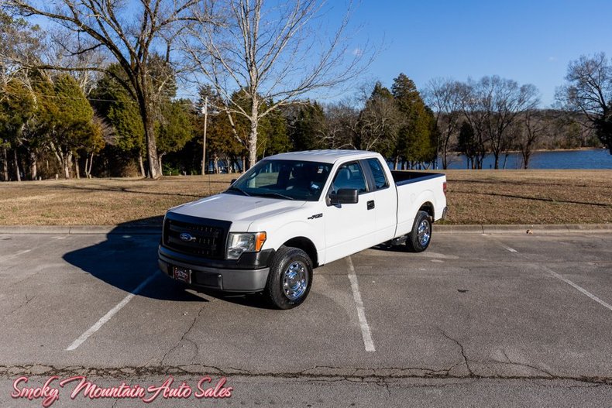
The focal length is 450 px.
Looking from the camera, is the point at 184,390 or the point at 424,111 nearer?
the point at 184,390

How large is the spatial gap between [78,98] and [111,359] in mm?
34882

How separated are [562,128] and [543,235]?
2238 inches

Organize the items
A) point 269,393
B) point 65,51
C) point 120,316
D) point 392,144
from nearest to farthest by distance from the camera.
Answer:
1. point 269,393
2. point 120,316
3. point 65,51
4. point 392,144

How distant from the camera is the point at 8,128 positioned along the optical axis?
31891mm

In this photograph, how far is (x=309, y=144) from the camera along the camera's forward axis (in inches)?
1960

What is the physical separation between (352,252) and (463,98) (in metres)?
63.0

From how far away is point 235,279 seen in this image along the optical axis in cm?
477

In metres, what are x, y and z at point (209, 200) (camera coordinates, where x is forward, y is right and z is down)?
(5.83, -1.26, -0.05)

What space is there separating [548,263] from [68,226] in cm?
979

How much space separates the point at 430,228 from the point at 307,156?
295 cm

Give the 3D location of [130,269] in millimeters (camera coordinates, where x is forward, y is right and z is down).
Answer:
(7066, -2776, 1030)

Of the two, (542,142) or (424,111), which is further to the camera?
(542,142)

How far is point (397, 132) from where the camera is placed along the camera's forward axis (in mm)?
48844

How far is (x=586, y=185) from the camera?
1673 centimetres

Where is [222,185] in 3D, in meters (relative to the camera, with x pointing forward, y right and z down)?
(20.52, -3.83, -0.85)

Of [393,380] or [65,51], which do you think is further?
[65,51]

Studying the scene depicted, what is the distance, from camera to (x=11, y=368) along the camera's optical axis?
3945 mm

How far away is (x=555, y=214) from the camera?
10914 millimetres

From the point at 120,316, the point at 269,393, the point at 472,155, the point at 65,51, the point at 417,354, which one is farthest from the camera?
the point at 472,155

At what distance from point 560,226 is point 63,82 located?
3515cm

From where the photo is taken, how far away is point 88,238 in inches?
376

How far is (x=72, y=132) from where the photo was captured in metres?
34.3
